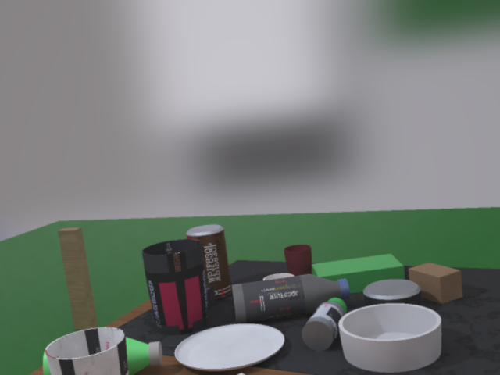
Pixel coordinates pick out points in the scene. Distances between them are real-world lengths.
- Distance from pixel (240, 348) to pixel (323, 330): 4.8 inches
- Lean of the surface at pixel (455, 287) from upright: 0°
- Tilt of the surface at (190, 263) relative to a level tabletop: 89°
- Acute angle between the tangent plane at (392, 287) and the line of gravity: 90°
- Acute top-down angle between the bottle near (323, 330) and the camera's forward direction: 22°
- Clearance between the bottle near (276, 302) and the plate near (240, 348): 0.4 inches
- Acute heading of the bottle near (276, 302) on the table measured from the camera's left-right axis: 4°
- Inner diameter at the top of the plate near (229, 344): 5.9 inches
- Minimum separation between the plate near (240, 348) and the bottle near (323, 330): 1.1 inches
